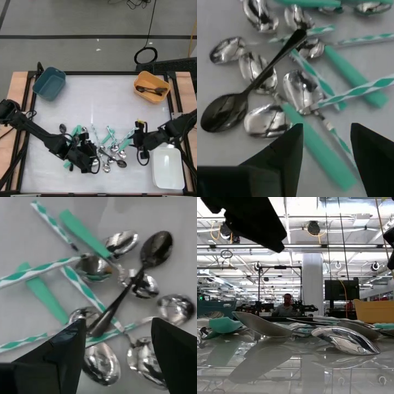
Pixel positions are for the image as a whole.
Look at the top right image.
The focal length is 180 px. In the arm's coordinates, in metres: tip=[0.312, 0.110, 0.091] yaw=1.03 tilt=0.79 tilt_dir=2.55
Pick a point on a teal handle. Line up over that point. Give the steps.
Teal handle: pixel (322, 150)
Where the gripper would land: (316, 149)
Error right in the picture ~ 0.006 m
Error up in the picture ~ -0.001 m
Picture right, in the arm's axes = (cos(yaw), sin(yaw)) = (cos(1.03), sin(1.03)) = (0.515, 0.857)
Picture up, in the arm's axes = (-sin(yaw), cos(yaw)) = (-0.857, 0.515)
Move = error right * picture right + error up * picture up = 0.006 * (0.515, 0.857) + (-0.001) * (-0.857, 0.515) = (0.004, 0.005) m
Target = tip + move = (0.312, 0.110) + (0.004, 0.005) = (0.316, 0.115) m
Length of the move = sqrt(0.004**2 + 0.005**2) = 0.006 m
Lined up before moving (within 0.02 m)? 0.006 < 0.02, so yes
